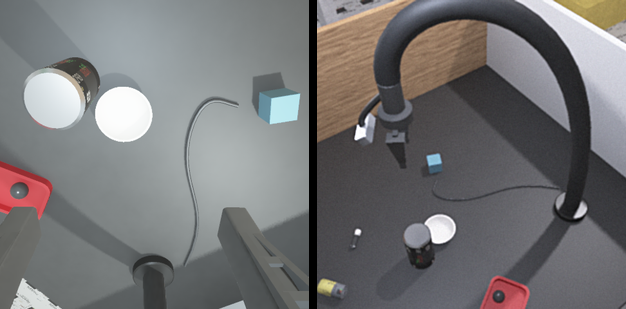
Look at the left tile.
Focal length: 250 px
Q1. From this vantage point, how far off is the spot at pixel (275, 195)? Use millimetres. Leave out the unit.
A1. 473

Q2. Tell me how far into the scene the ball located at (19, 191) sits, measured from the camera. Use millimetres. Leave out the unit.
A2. 402

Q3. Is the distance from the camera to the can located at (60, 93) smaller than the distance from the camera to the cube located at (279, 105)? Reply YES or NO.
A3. YES

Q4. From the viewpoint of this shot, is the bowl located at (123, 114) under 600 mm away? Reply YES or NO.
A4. YES

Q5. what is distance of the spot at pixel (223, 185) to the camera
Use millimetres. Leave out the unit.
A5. 456

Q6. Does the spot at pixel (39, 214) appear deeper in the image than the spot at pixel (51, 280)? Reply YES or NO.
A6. NO

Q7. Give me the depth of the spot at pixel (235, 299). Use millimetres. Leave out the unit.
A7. 606

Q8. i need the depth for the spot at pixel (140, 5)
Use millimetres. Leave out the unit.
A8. 321

